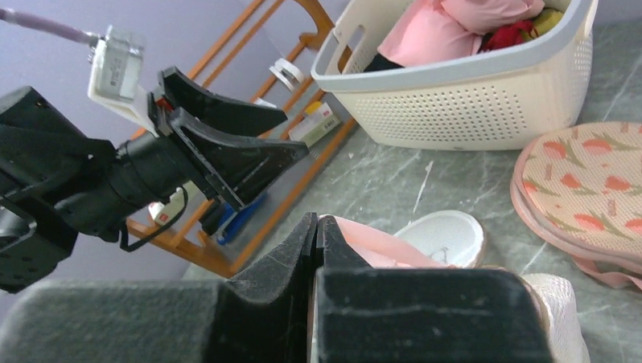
### Estimate how far from the lens the spot at (287,254) is. Report lengths in inches.
3.8

### How long would a straight line from the spot at (415,108) to the spot at (18,228) be? Report lengths in inches.
17.9

### Distance of the spot at (415,108) from the lens? Report lengths in inches.
19.4

### Where along the depth axis is the spot at (495,70), counting from the camera? Report lengths in inches.
14.6

### which is deeper the spot at (427,39) or the spot at (261,270)
spot at (427,39)

### camera to the spot at (322,55) distance pls
Report lengths in inches.
23.1

### Taking 9 in as the threshold, is the spot at (18,228) beyond it from the camera? Write 1 for yes and 0 for no.
1

